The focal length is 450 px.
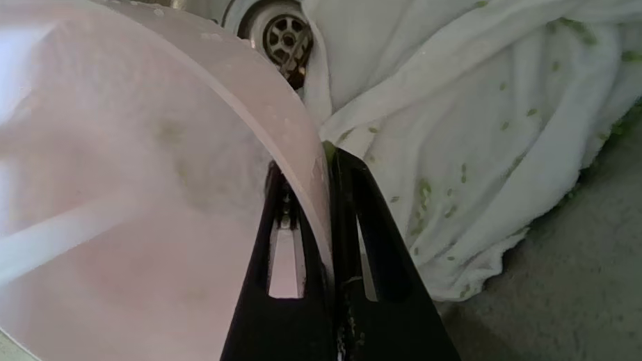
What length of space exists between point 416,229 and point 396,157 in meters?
0.07

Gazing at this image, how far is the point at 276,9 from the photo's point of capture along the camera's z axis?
0.43 metres

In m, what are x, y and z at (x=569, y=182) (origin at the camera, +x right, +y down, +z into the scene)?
(0.196, 0.002, 0.375)

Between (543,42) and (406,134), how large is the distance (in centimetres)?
12.5

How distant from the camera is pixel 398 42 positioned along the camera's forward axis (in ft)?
1.26

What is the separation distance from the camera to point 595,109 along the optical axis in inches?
13.99

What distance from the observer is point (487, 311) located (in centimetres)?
41.9

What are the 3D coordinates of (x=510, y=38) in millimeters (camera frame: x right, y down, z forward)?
(143, -107, 353)

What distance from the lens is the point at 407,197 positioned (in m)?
0.43

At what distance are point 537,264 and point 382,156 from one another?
158 millimetres

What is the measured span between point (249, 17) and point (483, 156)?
254 mm

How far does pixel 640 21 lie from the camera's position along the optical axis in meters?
0.34

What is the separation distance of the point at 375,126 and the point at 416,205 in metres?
0.09

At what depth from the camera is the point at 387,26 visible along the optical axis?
1.262ft

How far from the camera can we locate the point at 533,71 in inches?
14.22

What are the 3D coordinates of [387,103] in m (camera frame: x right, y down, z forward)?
(0.058, -0.069, 0.406)

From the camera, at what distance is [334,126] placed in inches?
16.89

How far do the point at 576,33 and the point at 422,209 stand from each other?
0.18 meters
